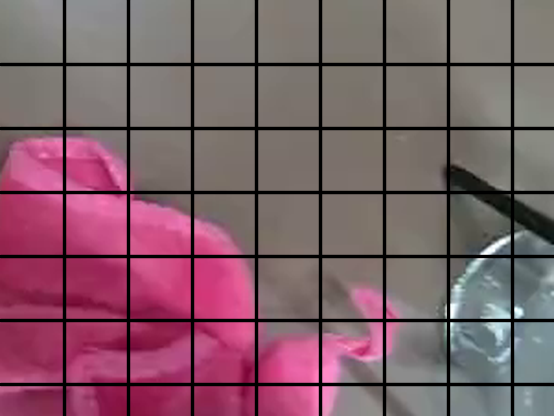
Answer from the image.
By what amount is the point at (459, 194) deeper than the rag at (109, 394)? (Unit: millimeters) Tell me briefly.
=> It's 84 mm deeper.
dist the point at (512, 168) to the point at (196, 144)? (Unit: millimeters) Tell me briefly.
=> Around 110 mm.
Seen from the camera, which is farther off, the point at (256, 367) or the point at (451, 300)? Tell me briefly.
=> The point at (451, 300), by depth.
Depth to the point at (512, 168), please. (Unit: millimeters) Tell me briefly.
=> Estimated at 244 mm.
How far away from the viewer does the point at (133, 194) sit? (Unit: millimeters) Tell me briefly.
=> Approximately 180 mm.
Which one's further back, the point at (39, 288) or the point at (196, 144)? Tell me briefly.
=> That's the point at (196, 144).
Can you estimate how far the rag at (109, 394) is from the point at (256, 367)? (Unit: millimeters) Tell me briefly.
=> Around 40 mm.
